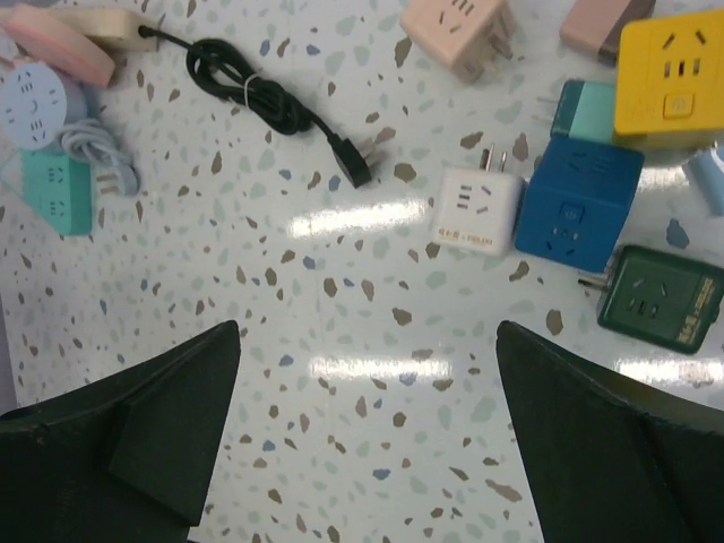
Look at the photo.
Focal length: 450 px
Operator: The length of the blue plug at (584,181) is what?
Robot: 8.0 centimeters
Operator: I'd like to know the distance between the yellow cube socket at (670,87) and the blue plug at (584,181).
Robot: 6.2 centimeters
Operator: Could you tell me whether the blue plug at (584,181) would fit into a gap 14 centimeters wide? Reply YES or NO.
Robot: YES
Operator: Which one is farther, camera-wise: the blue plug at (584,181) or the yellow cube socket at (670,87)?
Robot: The blue plug
